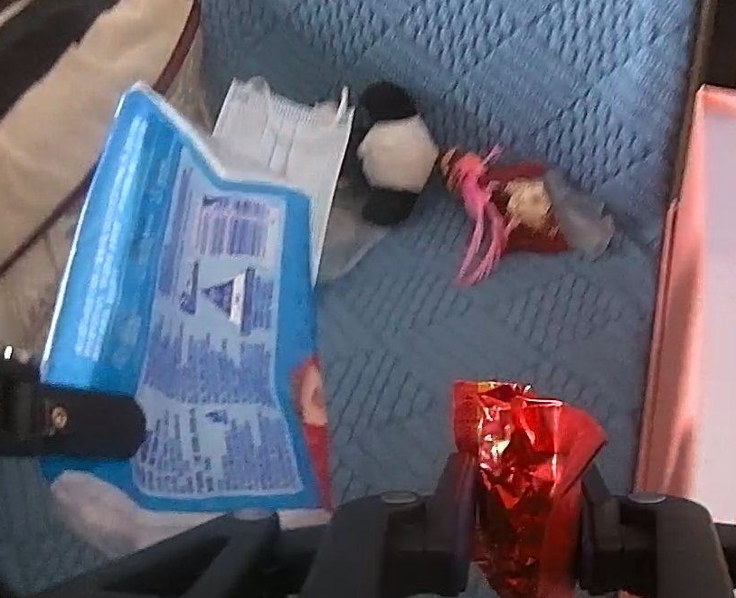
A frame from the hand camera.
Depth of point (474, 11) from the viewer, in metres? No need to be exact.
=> 0.41 m
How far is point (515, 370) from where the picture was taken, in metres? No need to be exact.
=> 0.36 m
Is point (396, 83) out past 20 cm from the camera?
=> yes
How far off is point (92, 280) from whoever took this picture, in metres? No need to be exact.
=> 0.20 m
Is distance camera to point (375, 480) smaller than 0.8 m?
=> yes
